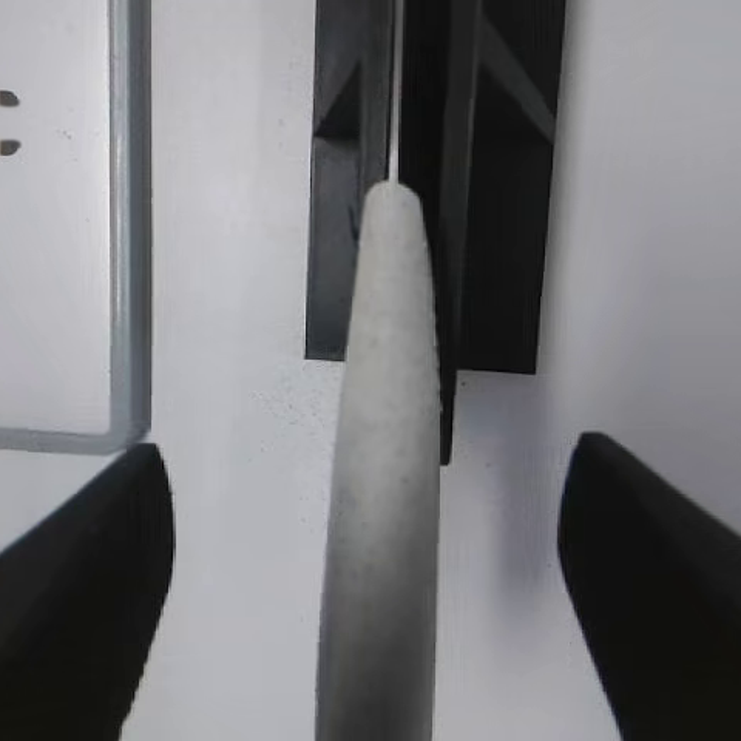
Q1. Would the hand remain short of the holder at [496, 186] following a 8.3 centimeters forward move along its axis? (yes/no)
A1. Yes.

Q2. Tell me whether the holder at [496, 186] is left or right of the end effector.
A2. right

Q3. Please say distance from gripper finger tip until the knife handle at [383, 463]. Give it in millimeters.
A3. 9

